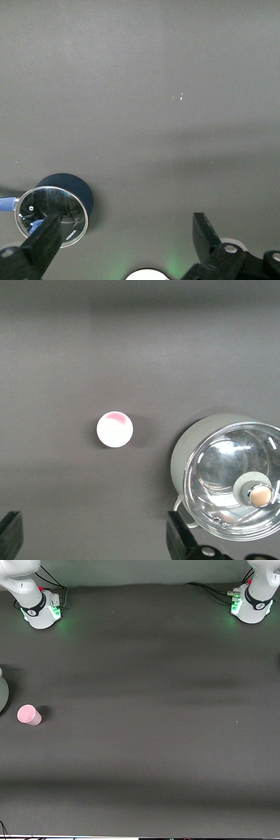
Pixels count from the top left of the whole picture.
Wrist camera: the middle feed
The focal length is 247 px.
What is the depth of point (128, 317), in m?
0.56
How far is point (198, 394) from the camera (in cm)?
57.9
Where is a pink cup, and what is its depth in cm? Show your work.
Pixel: (115, 429)
Endpoints: (96, 429), (132, 429)
Span in the image = 132 - 96 = 36 px
Physical span ≈ 7.9 cm
Distance from the camera = focal length * physical span / span in the image = 247 * 7.9 / 36 = 54.2 cm
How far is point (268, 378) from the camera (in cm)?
56.5
